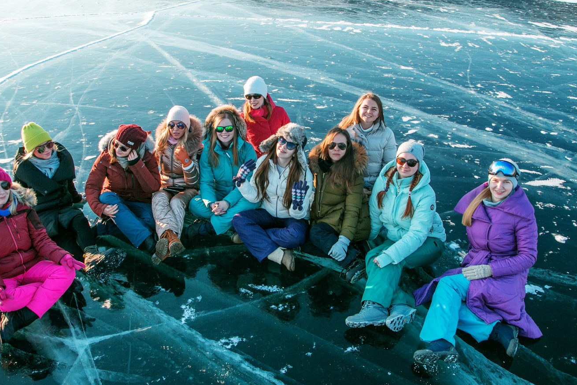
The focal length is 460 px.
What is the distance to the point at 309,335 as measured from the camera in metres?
3.71

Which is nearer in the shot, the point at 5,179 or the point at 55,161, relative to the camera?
the point at 5,179

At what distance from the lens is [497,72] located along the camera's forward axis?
1006 centimetres

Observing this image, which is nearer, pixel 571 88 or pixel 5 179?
pixel 5 179

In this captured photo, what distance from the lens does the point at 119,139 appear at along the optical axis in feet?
14.2

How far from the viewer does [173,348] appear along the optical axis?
11.5 ft

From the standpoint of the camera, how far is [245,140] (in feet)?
16.1

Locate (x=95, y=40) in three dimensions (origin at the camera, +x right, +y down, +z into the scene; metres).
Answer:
(-4.90, -3.87, 11.33)

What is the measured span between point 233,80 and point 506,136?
197 inches

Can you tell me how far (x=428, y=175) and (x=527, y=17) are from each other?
12907 mm

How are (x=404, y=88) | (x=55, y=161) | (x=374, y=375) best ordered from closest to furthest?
(x=374, y=375), (x=55, y=161), (x=404, y=88)

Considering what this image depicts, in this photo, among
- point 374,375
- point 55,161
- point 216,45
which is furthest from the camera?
point 216,45

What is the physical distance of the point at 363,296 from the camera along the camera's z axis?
3.91 meters

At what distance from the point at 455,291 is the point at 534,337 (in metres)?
0.70

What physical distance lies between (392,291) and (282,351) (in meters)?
1.04

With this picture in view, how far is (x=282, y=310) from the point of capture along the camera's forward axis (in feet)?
13.0

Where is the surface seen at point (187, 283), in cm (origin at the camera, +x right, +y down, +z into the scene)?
(-93, 84, 422)

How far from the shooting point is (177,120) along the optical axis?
4.65 metres

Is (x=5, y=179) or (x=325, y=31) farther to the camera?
(x=325, y=31)

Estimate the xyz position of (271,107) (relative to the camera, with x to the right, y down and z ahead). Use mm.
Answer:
(-214, -1053, 5651)

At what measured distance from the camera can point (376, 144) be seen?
508 centimetres

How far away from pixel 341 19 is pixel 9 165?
10.7 meters

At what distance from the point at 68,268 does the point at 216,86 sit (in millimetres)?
5799
